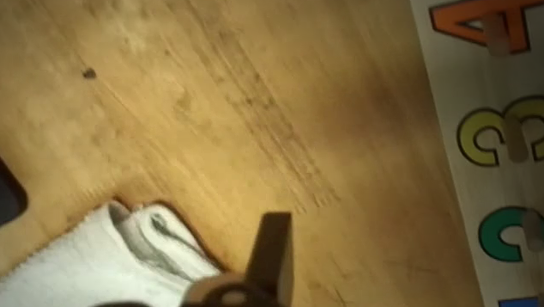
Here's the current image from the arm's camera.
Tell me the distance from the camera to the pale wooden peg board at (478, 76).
Around 23.7 cm.
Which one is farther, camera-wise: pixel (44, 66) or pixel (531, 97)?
Pixel (44, 66).
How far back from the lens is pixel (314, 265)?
Around 29.4 cm.
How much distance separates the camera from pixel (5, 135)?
Around 31.1 cm.
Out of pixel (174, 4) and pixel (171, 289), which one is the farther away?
Pixel (171, 289).
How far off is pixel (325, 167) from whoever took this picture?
Around 27.2 cm.
